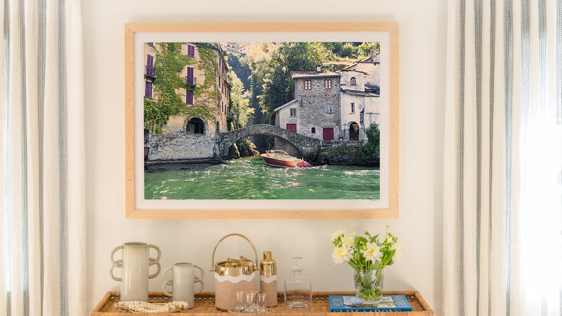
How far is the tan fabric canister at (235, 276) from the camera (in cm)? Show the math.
Edges: (225, 235), (232, 308)
Physical size: about 33.0 cm
Size in the image = sqrt((232 - 225)^2 + (308 - 235)^2) = 73 px
Focal length: about 500 px
Distance = focal length * physical size / size in the image = 500 * 33.0 / 73 = 226.0 cm
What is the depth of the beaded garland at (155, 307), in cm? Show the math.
Edges: (115, 306), (188, 307)
Physical size: about 32.3 cm
Size in the image = sqrt((188 - 115)^2 + (307 - 306)^2) = 73 px
Distance = focal length * physical size / size in the image = 500 * 32.3 / 73 = 221.2 cm
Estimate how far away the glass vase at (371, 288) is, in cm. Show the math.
Edges: (369, 269), (369, 304)
Physical size: about 15.8 cm
Size in the image = 304 - 269 = 35 px
Distance = focal length * physical size / size in the image = 500 * 15.8 / 35 = 225.7 cm
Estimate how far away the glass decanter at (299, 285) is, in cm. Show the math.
Edges: (297, 257), (298, 307)
Physical size: about 24.1 cm
Size in the image = sqrt((298 - 297)^2 + (307 - 257)^2) = 50 px
Distance = focal length * physical size / size in the image = 500 * 24.1 / 50 = 241.0 cm
